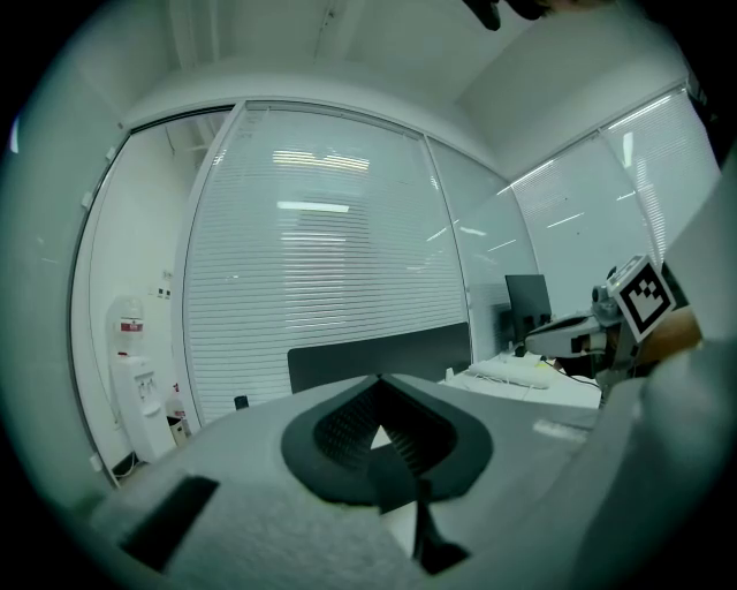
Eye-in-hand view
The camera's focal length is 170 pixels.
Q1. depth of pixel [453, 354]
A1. That's 28.8 in.

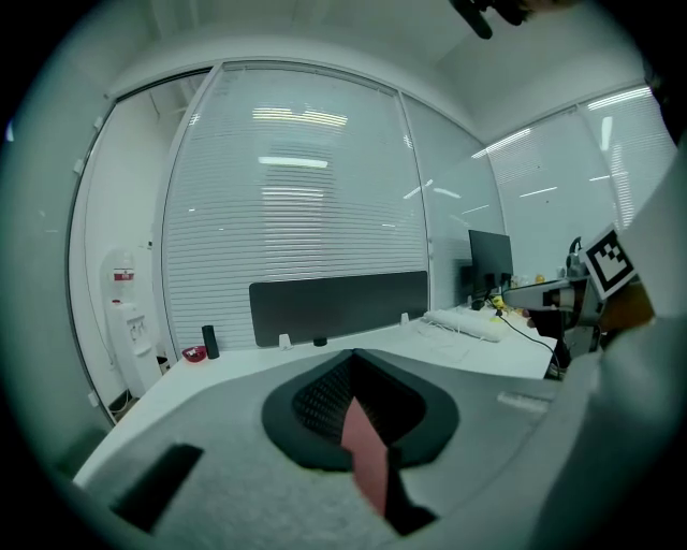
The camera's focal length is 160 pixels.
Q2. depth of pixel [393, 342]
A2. That's 22.3 in.

